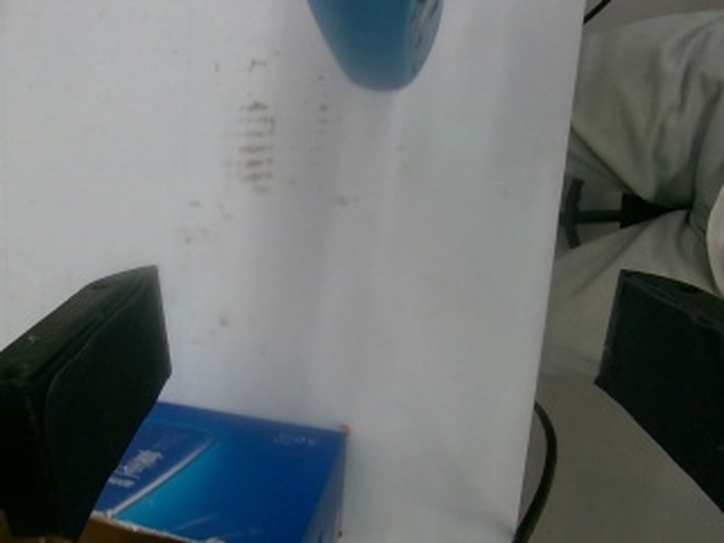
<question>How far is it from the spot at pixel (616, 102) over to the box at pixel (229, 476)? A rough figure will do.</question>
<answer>~19 inches</answer>
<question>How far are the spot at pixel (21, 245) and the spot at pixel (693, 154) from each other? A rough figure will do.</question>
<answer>~25 inches</answer>
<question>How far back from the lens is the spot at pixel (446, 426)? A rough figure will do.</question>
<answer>~16 inches</answer>
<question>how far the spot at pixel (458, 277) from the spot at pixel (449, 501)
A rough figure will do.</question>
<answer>~7 inches</answer>
